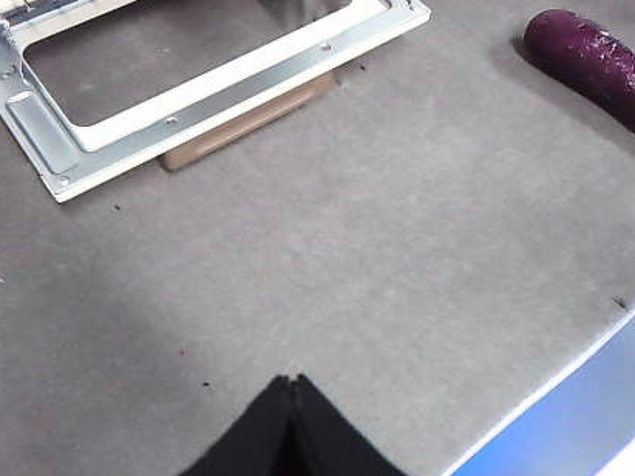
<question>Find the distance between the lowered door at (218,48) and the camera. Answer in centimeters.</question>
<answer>53.3 centimeters</answer>
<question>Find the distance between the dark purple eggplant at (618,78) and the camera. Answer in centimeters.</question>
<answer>51.5 centimeters</answer>
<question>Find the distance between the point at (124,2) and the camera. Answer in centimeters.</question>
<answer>49.4 centimeters</answer>
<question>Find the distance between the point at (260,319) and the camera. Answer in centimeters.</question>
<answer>42.8 centimeters</answer>
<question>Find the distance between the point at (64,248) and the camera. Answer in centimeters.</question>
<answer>43.8 centimeters</answer>
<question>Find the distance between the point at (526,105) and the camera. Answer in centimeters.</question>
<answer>53.4 centimeters</answer>
